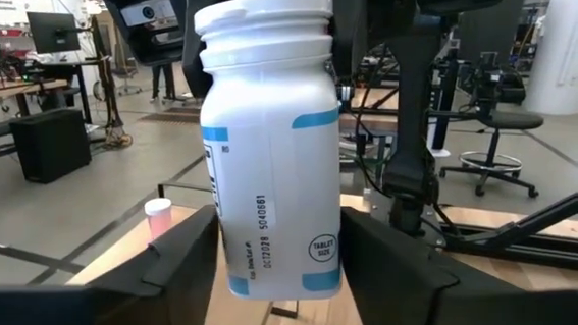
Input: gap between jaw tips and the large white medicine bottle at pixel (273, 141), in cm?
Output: 3.5 centimeters
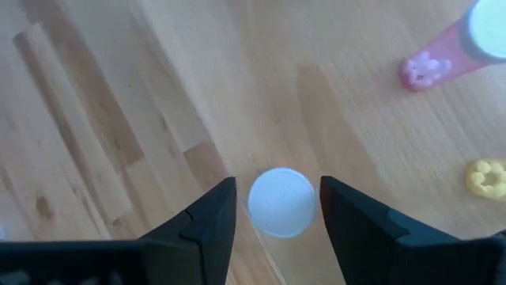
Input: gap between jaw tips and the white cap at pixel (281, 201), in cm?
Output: 1.5 centimeters
